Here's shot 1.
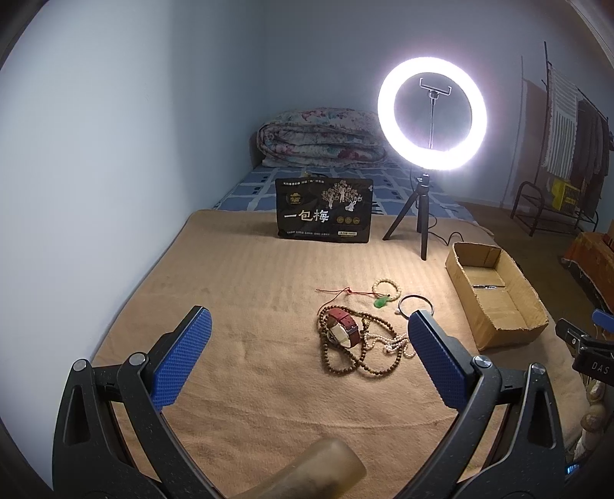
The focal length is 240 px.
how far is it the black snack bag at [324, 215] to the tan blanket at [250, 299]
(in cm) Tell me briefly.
Straight line: 28.1 cm.
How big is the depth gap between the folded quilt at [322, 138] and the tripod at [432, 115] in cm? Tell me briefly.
It's 76.3 cm farther away.
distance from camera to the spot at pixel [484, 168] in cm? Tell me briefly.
160.3 cm.
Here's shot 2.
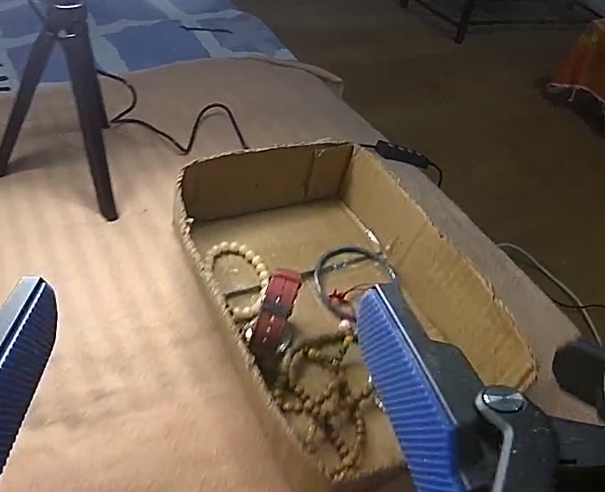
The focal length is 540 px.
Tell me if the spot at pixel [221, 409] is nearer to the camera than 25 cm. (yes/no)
no
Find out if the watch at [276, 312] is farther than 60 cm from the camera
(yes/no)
no
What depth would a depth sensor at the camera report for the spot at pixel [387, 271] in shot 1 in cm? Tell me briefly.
49.8 cm from the camera.
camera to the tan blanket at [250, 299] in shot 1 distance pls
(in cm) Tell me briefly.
Depth: 42.7 cm.
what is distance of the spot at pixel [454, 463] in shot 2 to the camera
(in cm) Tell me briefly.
8.2 cm.
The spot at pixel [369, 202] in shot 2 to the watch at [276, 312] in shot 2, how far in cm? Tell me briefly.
Roughly 17.2 cm.
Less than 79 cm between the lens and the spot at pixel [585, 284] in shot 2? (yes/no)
no
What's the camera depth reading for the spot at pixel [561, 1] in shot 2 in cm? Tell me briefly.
Approximately 262.2 cm.
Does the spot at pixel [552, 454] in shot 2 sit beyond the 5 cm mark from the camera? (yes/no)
yes
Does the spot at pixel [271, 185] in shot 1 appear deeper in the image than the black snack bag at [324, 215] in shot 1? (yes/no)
yes
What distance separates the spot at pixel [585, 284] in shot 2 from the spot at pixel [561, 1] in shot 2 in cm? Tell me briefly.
Just about 233.1 cm.
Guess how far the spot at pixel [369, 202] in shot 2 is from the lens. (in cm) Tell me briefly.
Roughly 46.8 cm.
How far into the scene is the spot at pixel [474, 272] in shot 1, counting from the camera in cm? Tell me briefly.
Close to 46.9 cm.
